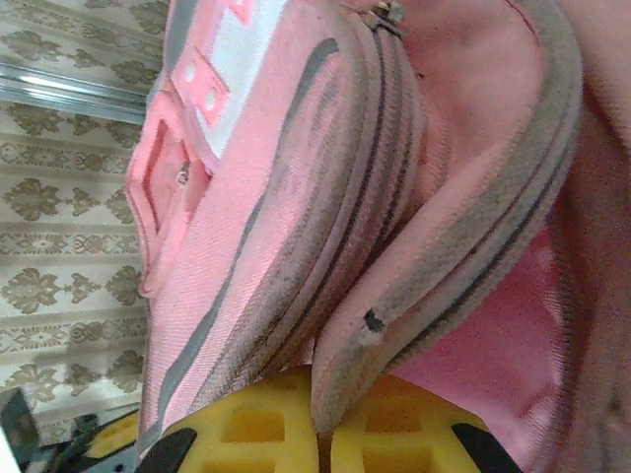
From this vantage point, how far off is the point at (106, 332) in centimeters? Answer: 62.0cm
Where along the depth axis is the point at (312, 413), counting from the camera in centimeters? Answer: 6.6cm
Distance, the point at (61, 311) to the point at (312, 413) in centimeters? Answer: 66.2cm
Can you measure the point at (106, 332) to the point at (95, 60) in centimeters? Answer: 42.8cm
Depth reading at the point at (95, 60) in centimeters? Answer: 58.4cm
Estimate the distance that separates the point at (126, 336) and the point at (0, 129). Report lengths in centimeters. Answer: 37.3cm
